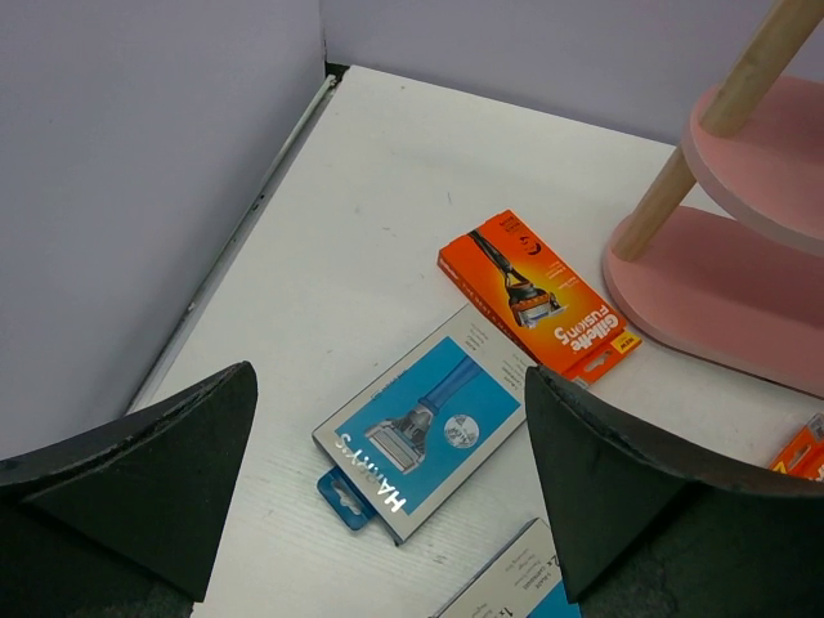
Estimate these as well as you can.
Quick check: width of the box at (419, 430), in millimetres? Roughly 108 mm.
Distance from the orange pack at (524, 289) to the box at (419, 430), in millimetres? Straight line: 182 mm.
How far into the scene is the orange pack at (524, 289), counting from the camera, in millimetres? Maybe 502 mm.
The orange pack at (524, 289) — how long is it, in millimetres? Roughly 194 mm at its longest.
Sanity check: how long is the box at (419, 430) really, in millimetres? Maybe 208 mm.
